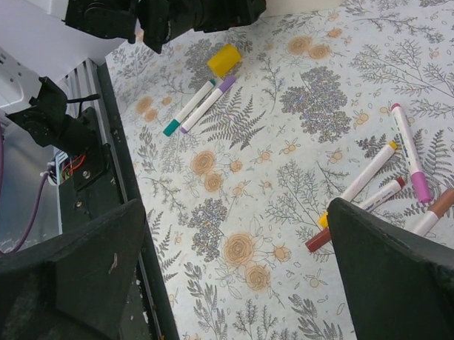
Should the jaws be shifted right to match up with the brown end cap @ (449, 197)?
Yes
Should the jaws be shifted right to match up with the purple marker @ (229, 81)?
No
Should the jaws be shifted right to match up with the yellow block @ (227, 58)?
No
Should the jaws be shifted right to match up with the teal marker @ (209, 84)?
No
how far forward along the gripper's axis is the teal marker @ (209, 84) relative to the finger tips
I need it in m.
Looks like 0.369 metres.
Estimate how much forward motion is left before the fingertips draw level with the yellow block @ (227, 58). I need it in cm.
Roughly 39.2 centimetres.
